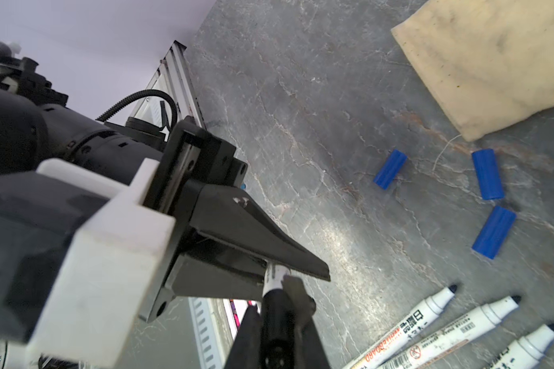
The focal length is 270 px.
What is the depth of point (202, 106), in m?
0.488
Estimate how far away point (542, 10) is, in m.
0.197
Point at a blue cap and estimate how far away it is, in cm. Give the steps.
Location: (490, 238)
Endpoints: (482, 254), (506, 209)
Size in the image = sqrt((506 - 482)^2 + (254 - 209)^2) = 51 px
Real size: about 3.3 cm
Distance = focal length * real size / size in the image = 270 * 3.3 / 51 = 17.5 cm
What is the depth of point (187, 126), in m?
0.141
